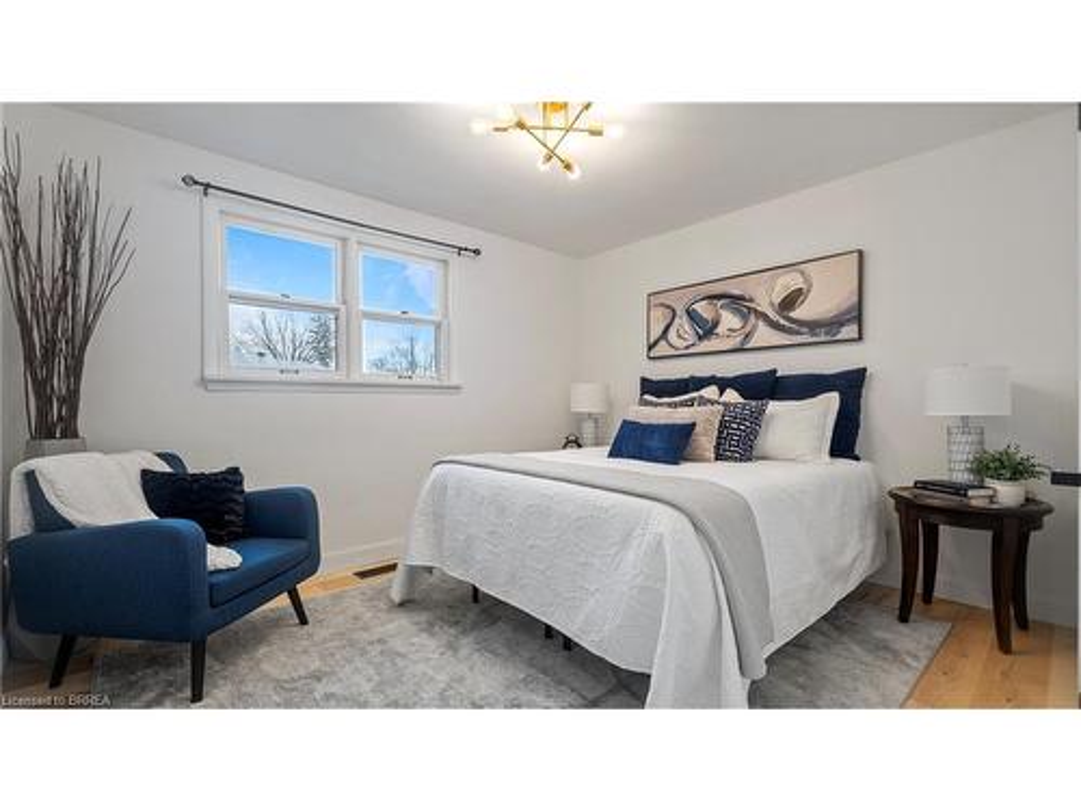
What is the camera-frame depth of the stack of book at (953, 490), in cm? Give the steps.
Edge pixels: (912, 485), (994, 498)
True size across the line of sight: about 36.0 cm
Size in the image = sqrt((994 - 912)^2 + (498 - 485)^2) = 83 px
Focal length: about 450 px
Distance = focal length * true size / size in the image = 450 * 36.0 / 83 = 195.2 cm
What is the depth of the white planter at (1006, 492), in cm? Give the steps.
Edge pixels: (985, 485), (1027, 487)
True size across the line of sight: about 17.4 cm
Size in the image = sqrt((1027 - 985)^2 + (487 - 485)^2) = 42 px
Distance = focal length * true size / size in the image = 450 * 17.4 / 42 = 186.4 cm
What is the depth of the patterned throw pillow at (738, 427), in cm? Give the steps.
Edge pixels: (744, 400), (744, 461)
True size across the line of sight: about 32.6 cm
Size in the image = 461 - 400 = 61 px
Distance = focal length * true size / size in the image = 450 * 32.6 / 61 = 240.5 cm
